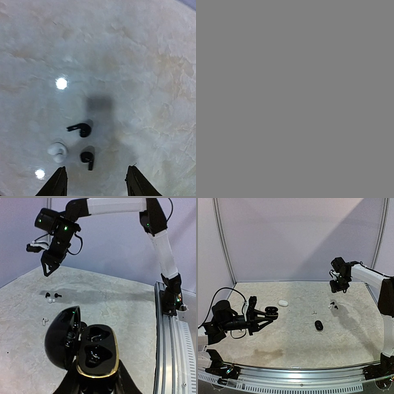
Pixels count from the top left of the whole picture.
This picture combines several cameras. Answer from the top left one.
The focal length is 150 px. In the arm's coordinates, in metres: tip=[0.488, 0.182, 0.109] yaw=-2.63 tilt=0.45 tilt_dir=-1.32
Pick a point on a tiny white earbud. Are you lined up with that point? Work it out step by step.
Tiny white earbud: pixel (57, 151)
Going straight down, the gripper lands at: (87, 138)
Error right in the picture ≈ -0.043 m
Error up in the picture ≈ -0.019 m
Picture right, in the arm's axes = (cos(yaw), sin(yaw)) = (cos(-2.63), sin(-2.63)) = (-0.872, -0.490)
Picture up, in the arm's axes = (-sin(yaw), cos(yaw)) = (0.490, -0.872)
Move = error right × picture right + error up × picture up = -0.043 × (-0.872, -0.490) + (-0.019) × (0.490, -0.872) = (0.028, 0.038) m
New position = tip + move = (0.488, 0.182) + (0.028, 0.038) = (0.516, 0.220) m
Distance to move = √(0.028² + 0.038²) = 0.047 m
Lined up (within 0.02 m)? 0.047 ≥ 0.02, so no
